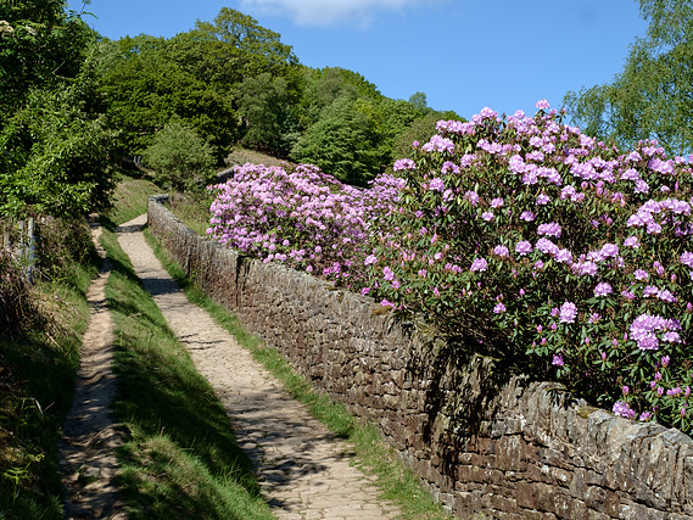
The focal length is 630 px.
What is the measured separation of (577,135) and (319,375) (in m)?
6.64

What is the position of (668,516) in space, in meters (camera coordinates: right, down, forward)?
(2.28, 1.83, 4.48)

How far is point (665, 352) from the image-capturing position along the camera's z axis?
17.9ft

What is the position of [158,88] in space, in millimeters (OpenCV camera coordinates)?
(-17099, -15656, 56691)

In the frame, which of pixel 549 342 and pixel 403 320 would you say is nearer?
pixel 549 342

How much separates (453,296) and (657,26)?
27275 millimetres

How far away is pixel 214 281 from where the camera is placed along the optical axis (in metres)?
19.4

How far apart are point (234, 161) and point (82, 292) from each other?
6030 centimetres

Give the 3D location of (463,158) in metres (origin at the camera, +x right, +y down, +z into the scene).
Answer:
(1.23, -1.06, 6.59)

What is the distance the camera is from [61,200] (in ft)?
41.9

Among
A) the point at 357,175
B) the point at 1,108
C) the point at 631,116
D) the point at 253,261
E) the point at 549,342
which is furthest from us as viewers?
the point at 357,175

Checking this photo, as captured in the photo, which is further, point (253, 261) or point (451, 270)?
point (253, 261)

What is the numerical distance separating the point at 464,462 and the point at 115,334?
7.18m

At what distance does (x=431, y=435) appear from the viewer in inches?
311

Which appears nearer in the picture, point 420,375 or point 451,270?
point 451,270

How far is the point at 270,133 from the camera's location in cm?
7971

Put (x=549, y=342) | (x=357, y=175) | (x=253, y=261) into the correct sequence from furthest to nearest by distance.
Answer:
(x=357, y=175) > (x=253, y=261) > (x=549, y=342)

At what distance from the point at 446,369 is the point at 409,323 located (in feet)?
3.87

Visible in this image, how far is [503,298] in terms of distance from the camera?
616 cm

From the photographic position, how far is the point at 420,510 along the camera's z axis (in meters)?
7.53

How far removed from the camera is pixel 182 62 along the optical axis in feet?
259

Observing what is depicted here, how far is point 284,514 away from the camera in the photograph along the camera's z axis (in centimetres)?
741

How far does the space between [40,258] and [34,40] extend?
7.59 metres
